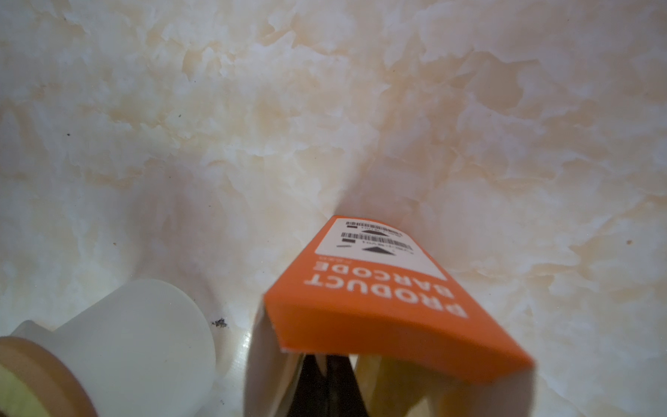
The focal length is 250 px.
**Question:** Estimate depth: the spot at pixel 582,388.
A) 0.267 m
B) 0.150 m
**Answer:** B

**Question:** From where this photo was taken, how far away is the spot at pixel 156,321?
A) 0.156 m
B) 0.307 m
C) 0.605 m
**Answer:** A

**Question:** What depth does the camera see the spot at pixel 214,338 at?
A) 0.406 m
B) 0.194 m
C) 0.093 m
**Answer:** B

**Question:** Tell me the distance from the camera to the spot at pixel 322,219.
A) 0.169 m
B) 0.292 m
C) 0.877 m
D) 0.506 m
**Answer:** A

